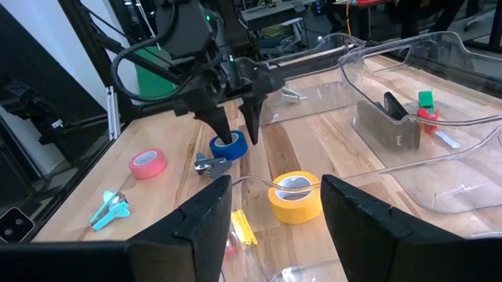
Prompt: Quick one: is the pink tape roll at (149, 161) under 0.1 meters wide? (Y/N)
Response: Y

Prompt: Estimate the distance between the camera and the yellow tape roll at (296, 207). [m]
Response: 0.266 meters

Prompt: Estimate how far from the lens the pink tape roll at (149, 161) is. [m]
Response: 0.430 meters

